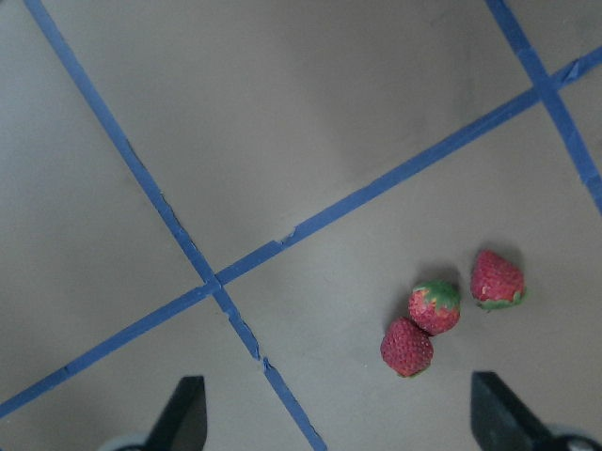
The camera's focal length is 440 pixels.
[request] What's the approach-axis offset to the strawberry at 434,300 from the fingertips?
a. 0.105 m
b. 0.202 m
[reply] a
[request] Is the strawberry at 434,300 left or right of the robot hand?
a. left
b. right
[reply] b
[request] In the wrist cam, what up/down offset separates the end effector's pointing axis from the strawberry at 434,300 (m)?
[reply] 0.003 m up
